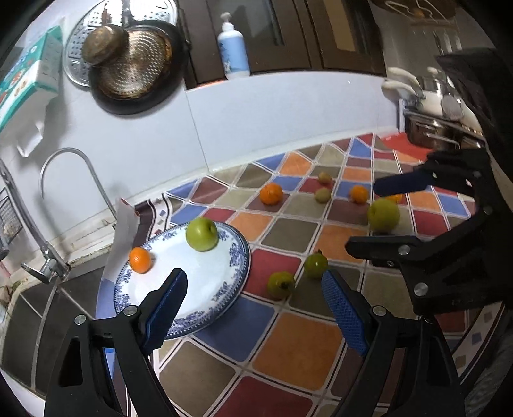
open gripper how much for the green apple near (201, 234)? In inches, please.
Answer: approximately 1.9 inches
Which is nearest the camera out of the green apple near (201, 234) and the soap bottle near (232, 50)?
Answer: the green apple
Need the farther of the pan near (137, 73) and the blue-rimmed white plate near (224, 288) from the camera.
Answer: the pan
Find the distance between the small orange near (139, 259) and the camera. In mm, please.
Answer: approximately 258 millimeters
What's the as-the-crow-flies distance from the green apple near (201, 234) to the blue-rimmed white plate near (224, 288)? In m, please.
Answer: approximately 0.087 meters
